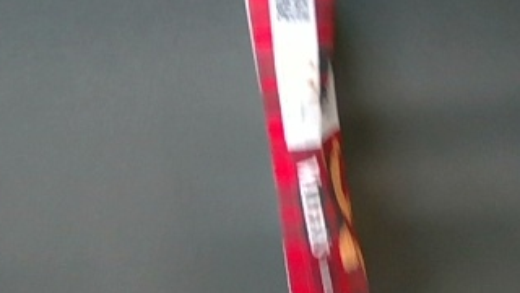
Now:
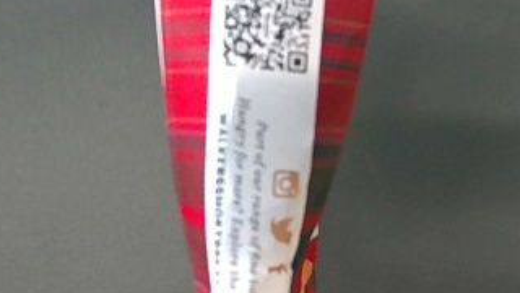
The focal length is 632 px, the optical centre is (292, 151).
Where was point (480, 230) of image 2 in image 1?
[452, 82]
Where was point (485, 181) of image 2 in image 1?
[452, 48]
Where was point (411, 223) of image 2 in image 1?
[406, 83]
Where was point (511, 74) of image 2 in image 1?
out of view
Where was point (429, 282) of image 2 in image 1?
[423, 121]
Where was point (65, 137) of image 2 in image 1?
[167, 52]
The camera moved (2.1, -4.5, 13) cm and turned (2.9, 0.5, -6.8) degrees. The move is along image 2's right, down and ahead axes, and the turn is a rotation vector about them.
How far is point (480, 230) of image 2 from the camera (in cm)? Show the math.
Same point in image 1: (452, 82)
Lens distortion: small
Corrected for the turn = (452, 82) rotated by (-2.9, -0.5, 6.8) degrees = (451, 133)
Disparity in y = 133 − 230 = -97 px
Pixels from centre = 133 − 151 = -18 px
Depth = (focal length × move down − pixels from centre × move ahead) / disparity = (632 × (-4.5) − (-18) × 13) / (-97) = (-2844 − (-234)) / (-97) = -2610 / (-97) = 26.9 cm
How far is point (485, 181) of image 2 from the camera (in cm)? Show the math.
Same point in image 1: (452, 48)
Lens distortion: small
Corrected for the turn = (452, 48) rotated by (-2.9, -0.5, 6.8) degrees = (454, 100)
Disparity in y = 100 − 181 = -81 px
Pixels from centre = 100 − 151 = -51 px
Depth = (focal length × move down − pixels from centre × move ahead) / disparity = (632 × (-4.5) − (-51) × 13) / (-81) = (-2844 − (-663)) / (-81) = -2181 / (-81) = 26.9 cm
